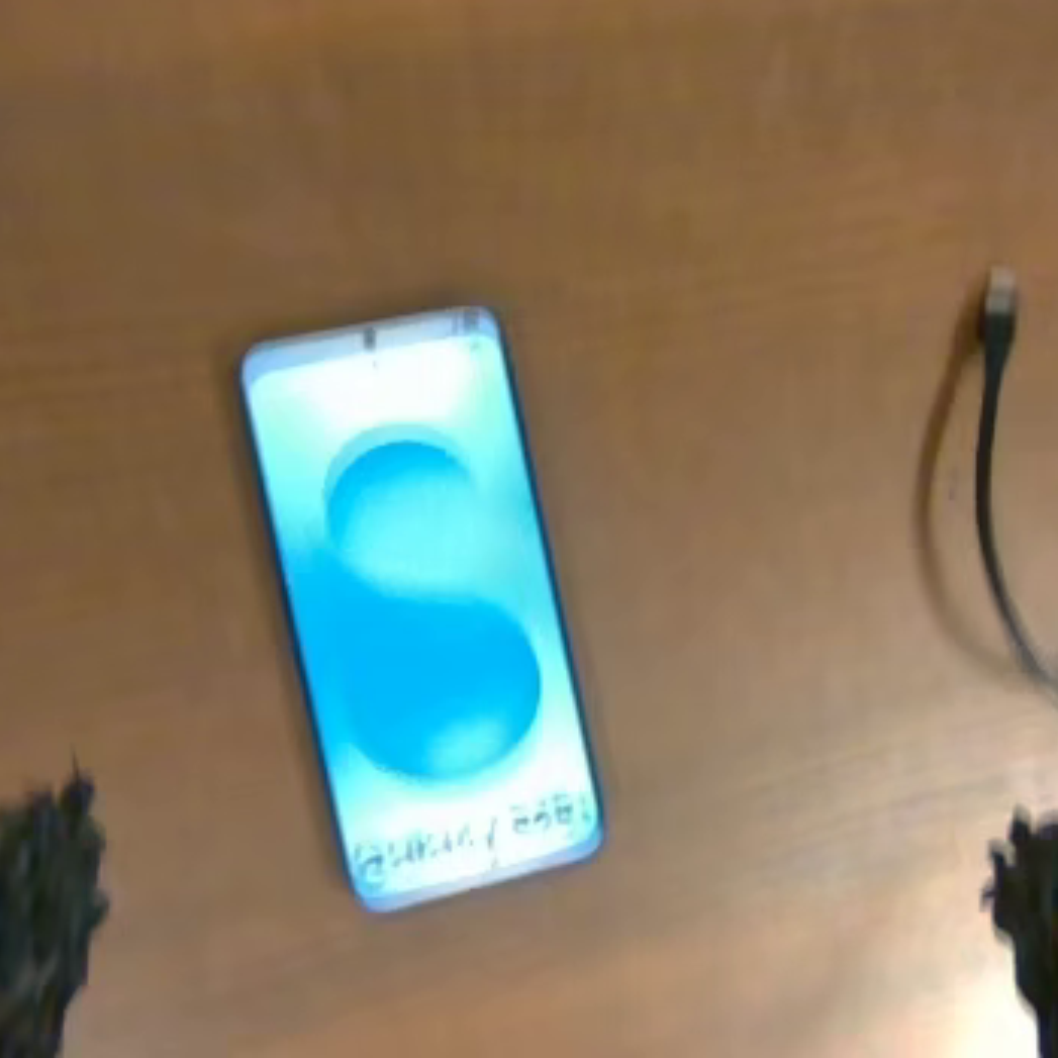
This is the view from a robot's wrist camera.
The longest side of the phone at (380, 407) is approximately 6.6 inches.
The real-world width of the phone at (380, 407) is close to 3.0 inches.
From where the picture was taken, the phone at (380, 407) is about 11.2 inches away.
